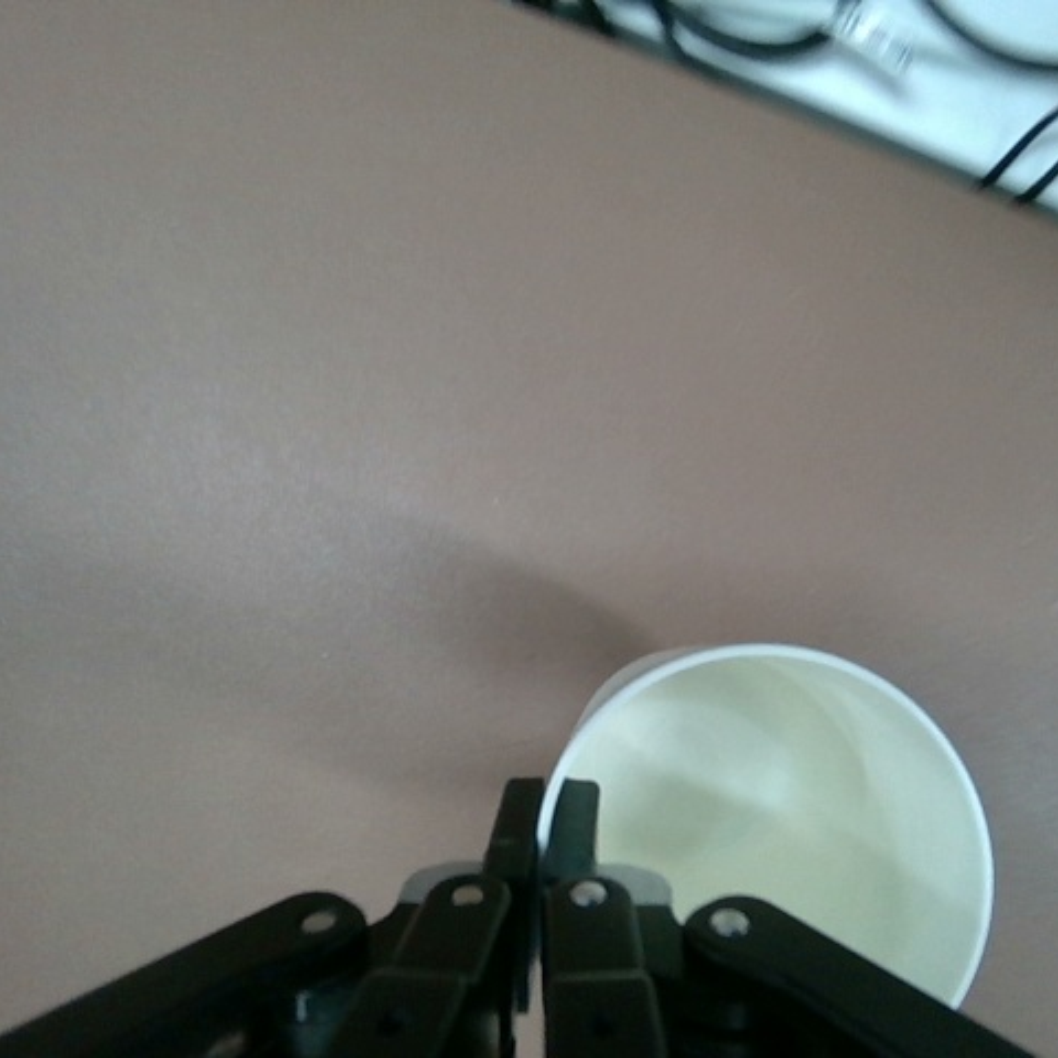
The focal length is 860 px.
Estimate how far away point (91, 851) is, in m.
0.243
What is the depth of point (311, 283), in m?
0.256
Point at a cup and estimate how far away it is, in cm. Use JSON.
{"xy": [774, 772], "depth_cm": 20.8}
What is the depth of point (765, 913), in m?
0.112
